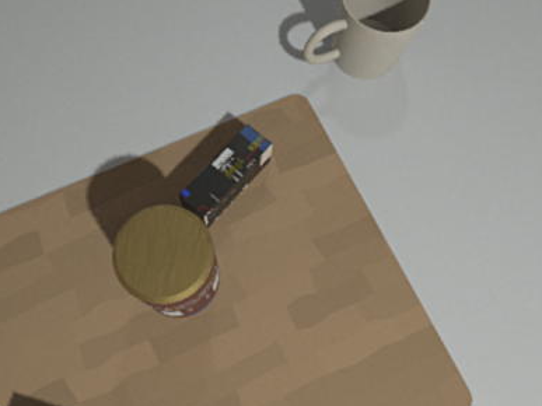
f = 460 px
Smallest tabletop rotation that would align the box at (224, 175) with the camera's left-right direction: 50 deg
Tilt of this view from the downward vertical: 20 deg
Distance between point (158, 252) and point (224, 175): 12.0 centimeters
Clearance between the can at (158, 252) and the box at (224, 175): 1.7 centimeters
